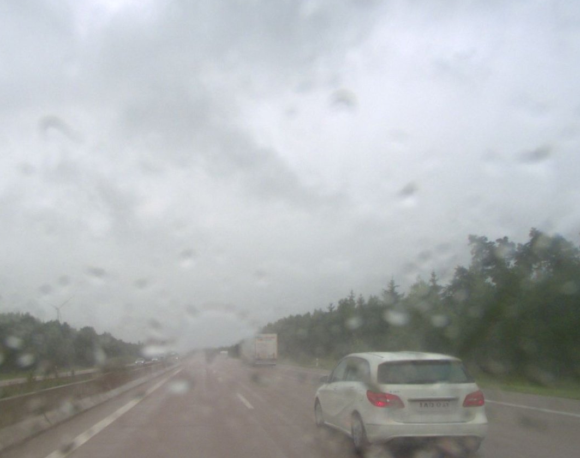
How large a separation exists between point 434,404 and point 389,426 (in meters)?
0.56

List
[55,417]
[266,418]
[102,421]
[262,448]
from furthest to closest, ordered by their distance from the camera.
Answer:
[266,418] > [102,421] > [55,417] > [262,448]

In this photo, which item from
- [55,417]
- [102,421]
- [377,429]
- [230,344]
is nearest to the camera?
[377,429]

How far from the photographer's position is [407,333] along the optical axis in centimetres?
661

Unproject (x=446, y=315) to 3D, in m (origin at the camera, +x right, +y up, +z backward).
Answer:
(15.24, -8.92, -56.76)

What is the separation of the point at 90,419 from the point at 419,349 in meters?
7.81

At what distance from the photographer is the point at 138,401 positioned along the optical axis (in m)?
16.0

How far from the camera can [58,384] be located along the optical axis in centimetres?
1292

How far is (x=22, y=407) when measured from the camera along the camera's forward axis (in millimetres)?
8773

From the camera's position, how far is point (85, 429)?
9.67 metres

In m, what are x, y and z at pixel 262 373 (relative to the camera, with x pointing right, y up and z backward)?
(-3.28, -15.87, -58.26)

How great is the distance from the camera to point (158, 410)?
13003mm

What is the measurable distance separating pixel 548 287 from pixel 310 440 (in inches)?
1607

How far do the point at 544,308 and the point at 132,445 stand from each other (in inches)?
1627

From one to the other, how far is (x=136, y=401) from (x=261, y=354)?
4349 centimetres

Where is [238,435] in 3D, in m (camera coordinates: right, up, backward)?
(-0.93, -3.68, -9.15)

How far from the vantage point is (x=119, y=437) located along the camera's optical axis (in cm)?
876

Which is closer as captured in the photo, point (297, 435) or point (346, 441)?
point (346, 441)

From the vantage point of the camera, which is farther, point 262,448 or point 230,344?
point 230,344

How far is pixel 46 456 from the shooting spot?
271 inches

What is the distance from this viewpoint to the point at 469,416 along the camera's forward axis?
638 centimetres

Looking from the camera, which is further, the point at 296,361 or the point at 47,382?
the point at 296,361

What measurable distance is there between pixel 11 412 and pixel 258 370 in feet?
169
